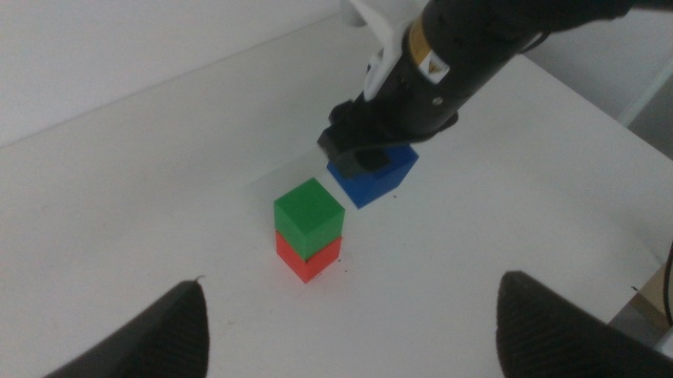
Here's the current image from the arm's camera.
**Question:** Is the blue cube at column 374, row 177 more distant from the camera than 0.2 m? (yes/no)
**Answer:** Yes.

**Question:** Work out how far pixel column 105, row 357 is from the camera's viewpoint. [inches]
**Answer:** Roughly 3 in.

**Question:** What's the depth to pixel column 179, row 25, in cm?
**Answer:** Roughly 65 cm.

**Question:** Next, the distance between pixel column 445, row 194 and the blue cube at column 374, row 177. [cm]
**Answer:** Roughly 25 cm.

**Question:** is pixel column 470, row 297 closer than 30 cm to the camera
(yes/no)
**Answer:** No.

